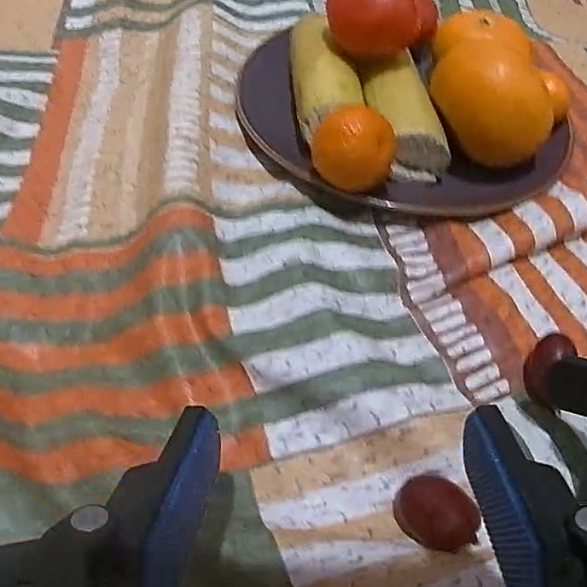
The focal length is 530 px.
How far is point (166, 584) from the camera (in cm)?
7.2
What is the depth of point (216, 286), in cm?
19.8
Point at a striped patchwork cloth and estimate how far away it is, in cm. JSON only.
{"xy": [32, 243], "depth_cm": 21.2}
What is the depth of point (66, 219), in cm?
22.6
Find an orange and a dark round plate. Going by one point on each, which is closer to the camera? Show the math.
Orange: pixel (354, 142), depth ≈ 21.2 cm
Dark round plate: pixel (468, 193), depth ≈ 25.1 cm
Comparison: 21.2 < 25.1
Answer: orange
